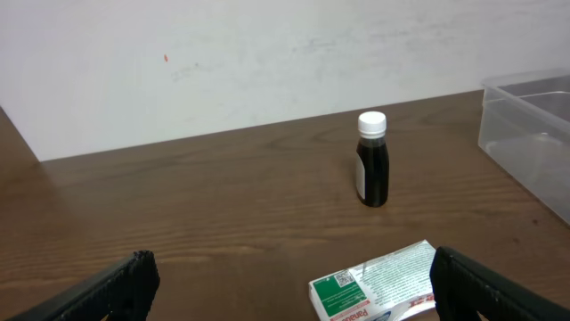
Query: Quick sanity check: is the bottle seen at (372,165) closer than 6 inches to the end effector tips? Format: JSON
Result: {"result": false}
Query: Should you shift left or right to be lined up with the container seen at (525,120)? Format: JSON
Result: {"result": "right"}
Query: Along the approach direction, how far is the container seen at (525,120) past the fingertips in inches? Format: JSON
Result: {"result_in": 9.6}
